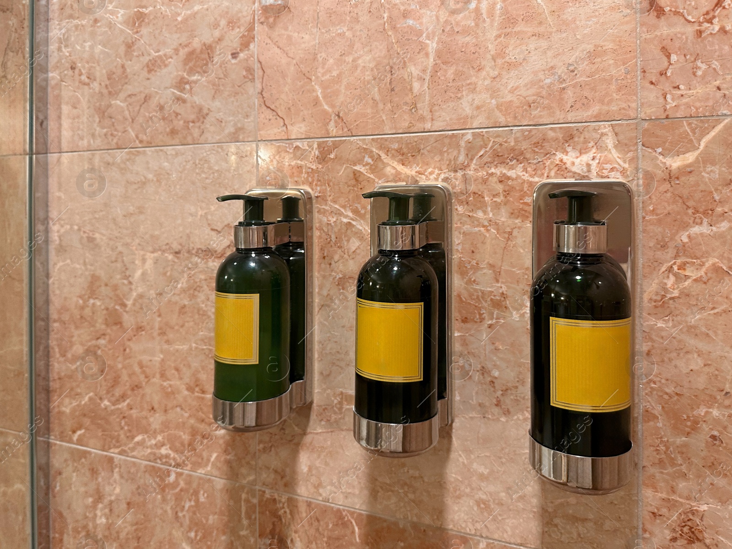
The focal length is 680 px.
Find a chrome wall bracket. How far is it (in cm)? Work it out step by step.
Position in the image: (446, 398)
Edge pixels: (406, 455), (428, 183)
Size in pixels = √((428 − 406)² + (455 − 183)²) = 273 px
True size ≈ 20.8 cm
Depth = focal length × true size / size in pixels = 680 × 20.8 / 273 = 51.8 cm
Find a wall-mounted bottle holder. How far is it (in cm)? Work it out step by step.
Position in the image: (582, 334)
Edge pixels: (582, 182), (582, 492)
Size in pixels = 492 − 182 = 310 px
True size ≈ 21.3 cm
Depth = focal length × true size / size in pixels = 680 × 21.3 / 310 = 46.7 cm
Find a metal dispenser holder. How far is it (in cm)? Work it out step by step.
Position in the image: (618, 250)
Edge pixels: (581, 491), (588, 181)
Size in pixels = √((588 − 581)² + (491 − 181)²) = 310 px
True size ≈ 22.8 cm
Depth = focal length × true size / size in pixels = 680 × 22.8 / 310 = 50.0 cm
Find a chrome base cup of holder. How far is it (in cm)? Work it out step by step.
Position in the image: (581, 470)
Edge pixels: (529, 460), (629, 478)
Size in pixels = √((629 − 529)² + (478 − 460)²) = 102 px
True size ≈ 7.0 cm
Depth = focal length × true size / size in pixels = 680 × 7.0 / 102 = 46.7 cm
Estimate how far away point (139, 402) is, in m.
0.69
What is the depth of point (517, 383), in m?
0.54
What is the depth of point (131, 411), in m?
0.69
